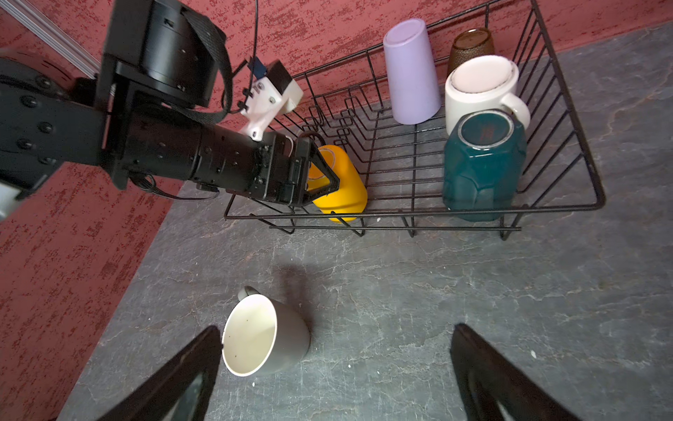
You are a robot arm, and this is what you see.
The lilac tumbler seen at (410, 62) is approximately 7.3 cm in width.
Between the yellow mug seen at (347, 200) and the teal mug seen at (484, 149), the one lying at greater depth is the yellow mug.
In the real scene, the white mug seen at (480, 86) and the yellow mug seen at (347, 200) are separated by 21.8 cm, point to point.
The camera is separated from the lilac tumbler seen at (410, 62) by 34.7 cm.
